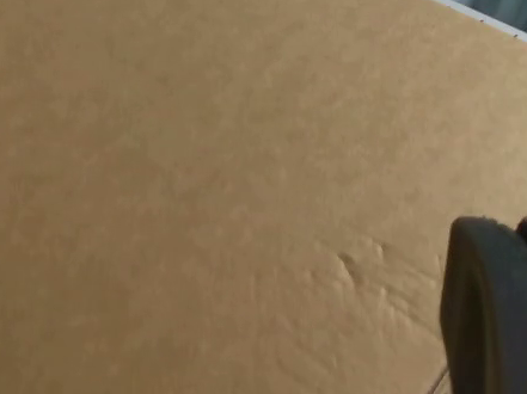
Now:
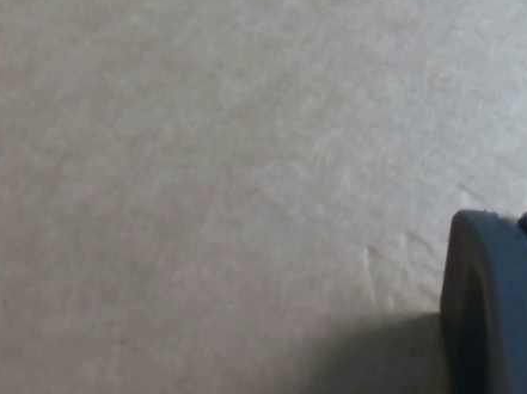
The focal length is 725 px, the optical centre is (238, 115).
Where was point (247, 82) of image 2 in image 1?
[200, 171]
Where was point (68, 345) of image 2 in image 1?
[105, 296]
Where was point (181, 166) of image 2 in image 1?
[161, 216]
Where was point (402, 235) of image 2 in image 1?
[271, 248]
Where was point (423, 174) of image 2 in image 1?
[289, 218]
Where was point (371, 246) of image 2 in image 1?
[254, 253]
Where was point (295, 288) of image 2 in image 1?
[213, 272]
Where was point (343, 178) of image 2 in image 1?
[245, 220]
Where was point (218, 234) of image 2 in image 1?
[177, 248]
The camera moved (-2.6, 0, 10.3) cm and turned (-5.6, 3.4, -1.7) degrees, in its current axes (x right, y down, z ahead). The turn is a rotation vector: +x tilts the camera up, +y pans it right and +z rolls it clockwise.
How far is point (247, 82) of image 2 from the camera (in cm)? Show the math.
In image 1: (200, 171)
Lens distortion: small
Corrected for the turn = (200, 171) rotated by (5.6, -3.4, 1.7) degrees = (156, 98)
Parallax in x = 156 − 247 = -91 px
Pixels from centre = 156 − 238 = -82 px
Depth = (focal length × move right − pixels from centre × move ahead) / parallax = (725 × (-2.6) − (-82) × 10.3) / (-91) = (-1885 − (-844.6)) / (-91) = -1040.4 / (-91) = 11.4 cm
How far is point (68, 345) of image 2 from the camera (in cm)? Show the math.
In image 1: (105, 296)
Lens distortion: small
Corrected for the turn = (105, 296) rotated by (5.6, -3.4, 1.7) degrees = (59, 219)
Parallax in y = 219 − 345 = -126 px
Pixels from centre = 219 − 115 = 104 px
Depth = (focal length × move down − pixels from centre × move ahead) / parallax = (725 × 0 − 104 × 10.3) / (-126) = (0 − 1071.2) / (-126) = -1071.2 / (-126) = 8.5 cm
